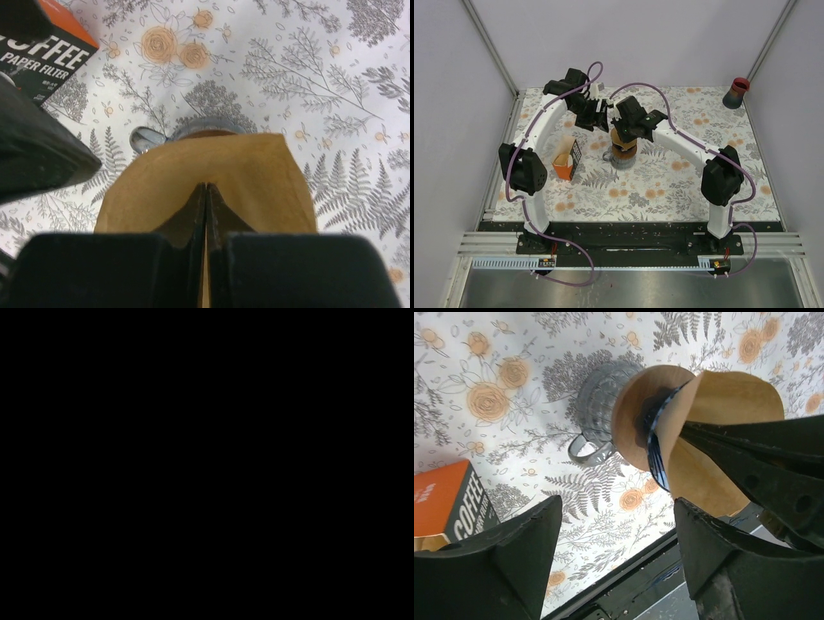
**Quick one: lateral offset from the jaws to the dripper seen at (628, 418)?**
0.3 inches to the right

**How much more must the gripper move forward for its fingers to be level with the dripper seen at (628, 418)?
A. 2.0 inches
B. 3.5 inches**
B.

